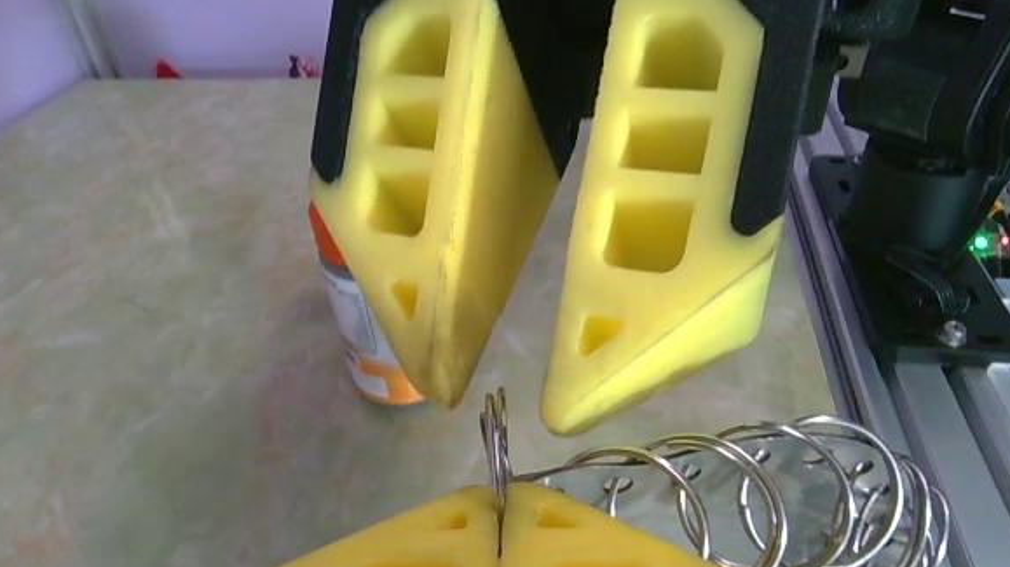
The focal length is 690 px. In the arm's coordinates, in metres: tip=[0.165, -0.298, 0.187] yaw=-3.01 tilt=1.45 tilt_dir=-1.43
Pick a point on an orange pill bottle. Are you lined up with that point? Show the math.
Orange pill bottle: at (361, 344)
Going straight down, the gripper lands: below the picture
Offset right in the picture ≈ -0.077 m
Offset up in the picture ≈ 0.173 m
Picture right, in the arm's axes = (cos(yaw), sin(yaw)) = (cos(-3.01), sin(-3.01)) = (-0.991, -0.131)
Picture up, in the arm's axes = (-sin(yaw), cos(yaw)) = (0.131, -0.991)
Move = offset right × picture right + offset up × picture up = -0.077 × (-0.991, -0.131) + 0.173 × (0.131, -0.991) = (0.099, -0.161) m
New position = tip + move = (0.165, -0.298) + (0.099, -0.161) = (0.264, -0.459) m
Length of the move = √(0.099² + (-0.161)²) = 0.189 m
Lined up (within 0.02 m)? 0.189 ≥ 0.02, so no
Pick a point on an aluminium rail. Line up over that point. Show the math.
Aluminium rail: at (928, 423)
Going straight down, the gripper lands: below the picture
Offset right in the picture ≈ 0.182 m
Offset up in the picture ≈ 0.153 m
Picture right, in the arm's axes = (cos(yaw), sin(yaw)) = (cos(-3.01), sin(-3.01)) = (-0.991, -0.131)
Picture up, in the arm's axes = (-sin(yaw), cos(yaw)) = (0.131, -0.991)
Move = offset right × picture right + offset up × picture up = 0.182 × (-0.991, -0.131) + 0.153 × (0.131, -0.991) = (-0.160, -0.175) m
New position = tip + move = (0.165, -0.298) + (-0.160, -0.175) = (0.005, -0.473) m
Length of the move = √((-0.160)² + (-0.175)²) = 0.237 m
Lined up before moving (within 0.02 m)? 0.237 ≥ 0.02, so no
